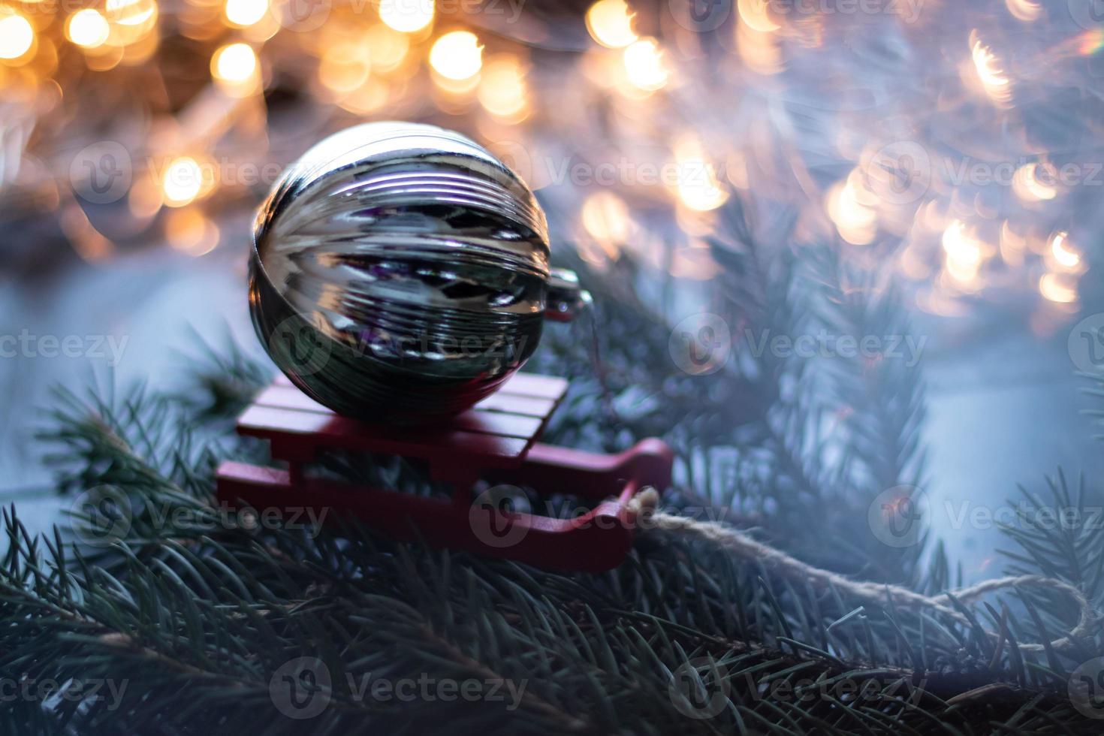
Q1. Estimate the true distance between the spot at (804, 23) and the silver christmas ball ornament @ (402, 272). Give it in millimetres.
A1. Roughly 150mm in a straight line.

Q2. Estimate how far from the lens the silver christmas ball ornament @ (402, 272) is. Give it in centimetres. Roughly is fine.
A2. The camera is 25cm from the silver christmas ball ornament @ (402, 272).

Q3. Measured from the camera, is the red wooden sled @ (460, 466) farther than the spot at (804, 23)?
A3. No.

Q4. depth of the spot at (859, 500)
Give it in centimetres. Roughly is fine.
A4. Estimated at 29cm.

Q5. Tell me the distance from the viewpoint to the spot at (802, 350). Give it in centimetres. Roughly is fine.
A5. That's 32cm.

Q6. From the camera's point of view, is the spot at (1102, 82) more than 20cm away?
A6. Yes.

